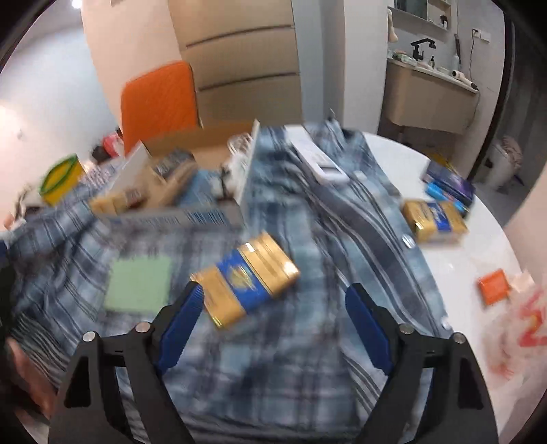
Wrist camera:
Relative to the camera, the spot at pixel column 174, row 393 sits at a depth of 0.127 metres.
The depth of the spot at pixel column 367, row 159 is 0.276 metres.
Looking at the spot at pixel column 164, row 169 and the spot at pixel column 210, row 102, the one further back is the spot at pixel column 210, row 102.
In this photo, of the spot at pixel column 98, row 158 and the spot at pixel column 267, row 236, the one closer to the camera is the spot at pixel column 267, row 236.
